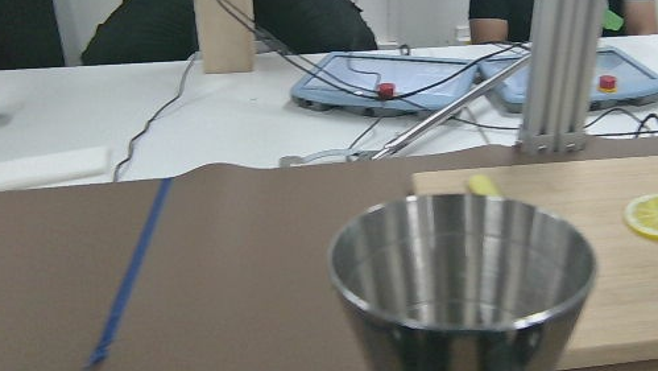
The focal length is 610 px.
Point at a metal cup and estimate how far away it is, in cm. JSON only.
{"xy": [463, 289], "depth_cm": 13.9}
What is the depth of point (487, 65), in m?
1.139
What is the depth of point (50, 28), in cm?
217.1
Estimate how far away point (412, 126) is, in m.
0.960
